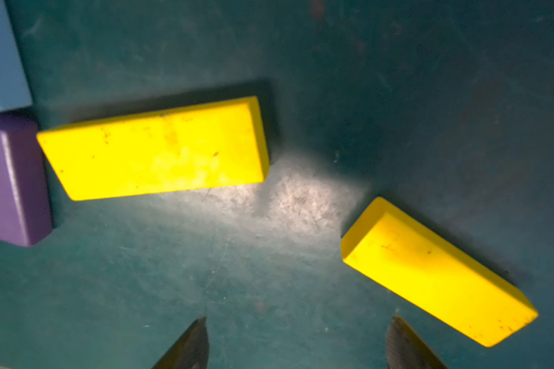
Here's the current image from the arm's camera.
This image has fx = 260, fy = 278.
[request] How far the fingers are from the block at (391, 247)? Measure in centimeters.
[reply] 5.4 centimeters
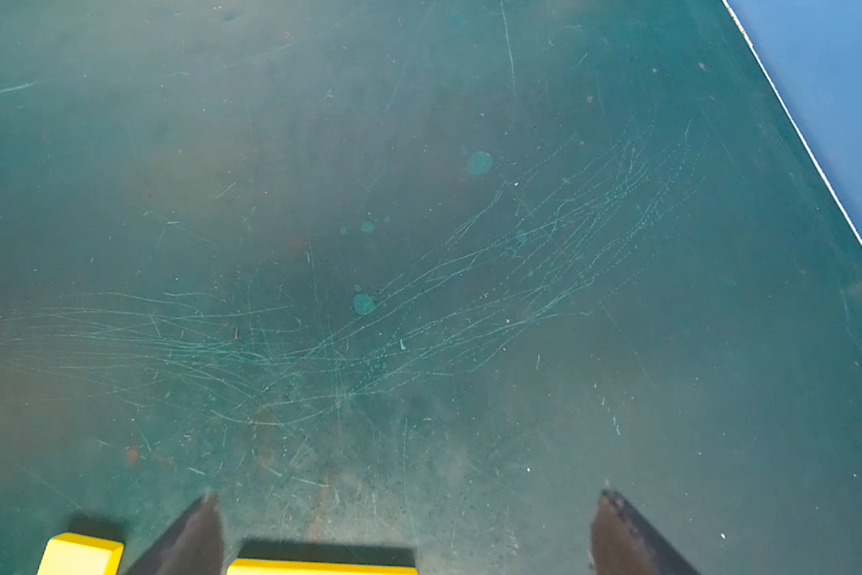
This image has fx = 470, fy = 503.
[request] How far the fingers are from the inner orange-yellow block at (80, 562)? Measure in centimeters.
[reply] 21.2 centimeters
